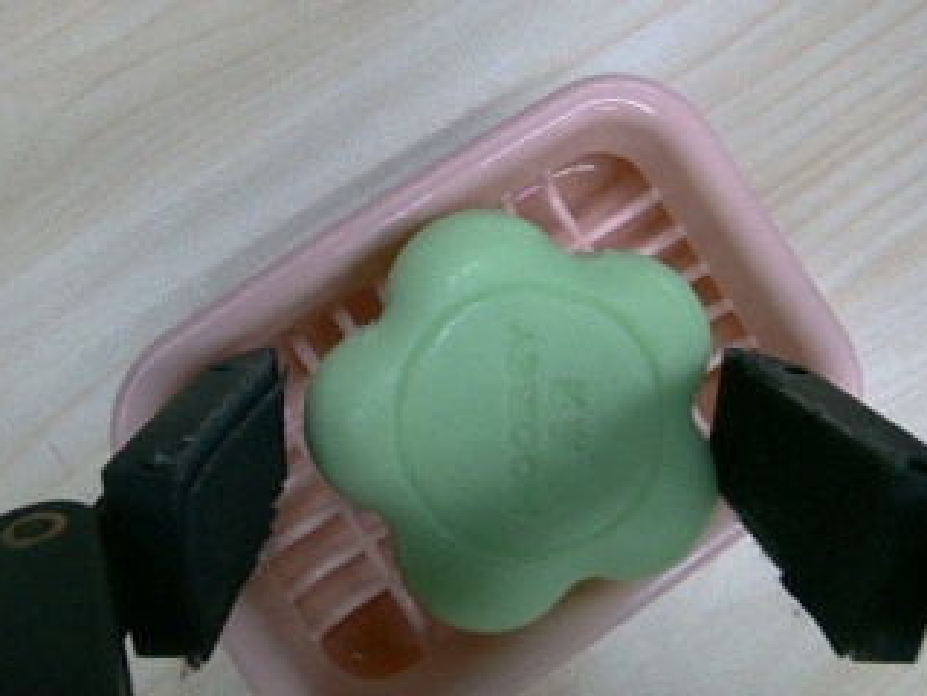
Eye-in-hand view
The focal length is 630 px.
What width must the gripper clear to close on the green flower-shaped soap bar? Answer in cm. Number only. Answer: 5.3
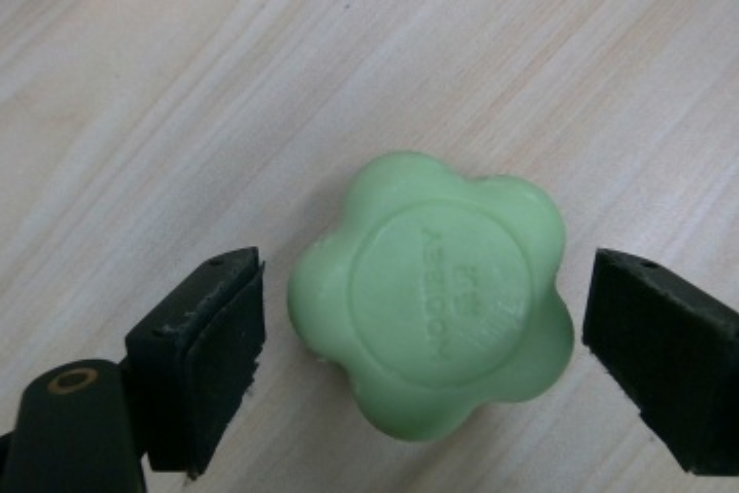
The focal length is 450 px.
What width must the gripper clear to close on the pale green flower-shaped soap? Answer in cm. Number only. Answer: 5.7
